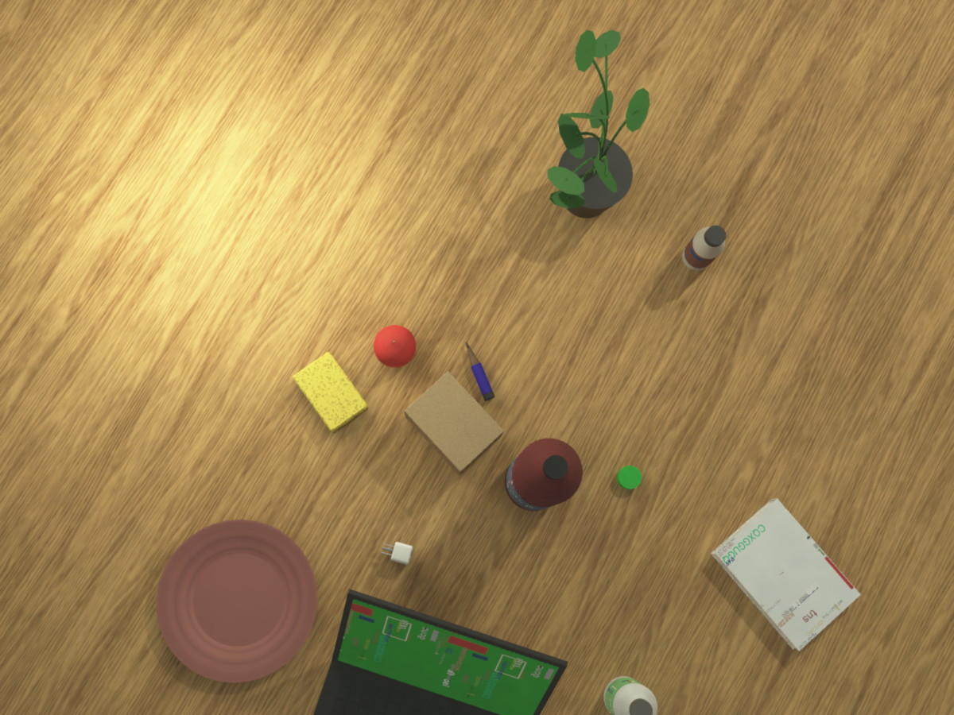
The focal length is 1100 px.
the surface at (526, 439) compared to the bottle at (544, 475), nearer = the bottle at (544, 475)
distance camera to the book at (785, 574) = 1.63 m
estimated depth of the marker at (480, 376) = 1.67 m
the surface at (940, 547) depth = 1.67 m
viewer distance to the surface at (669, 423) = 1.69 m
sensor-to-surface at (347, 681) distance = 1.59 m
